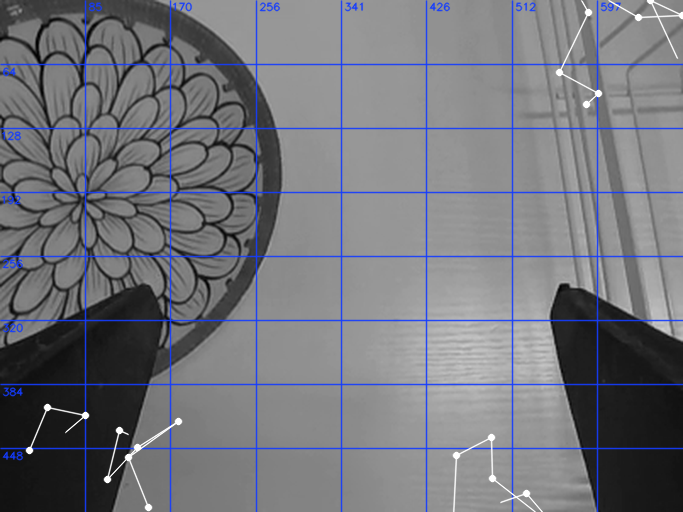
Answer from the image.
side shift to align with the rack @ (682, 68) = 7 inches to the right
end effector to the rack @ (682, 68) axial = 9 inches
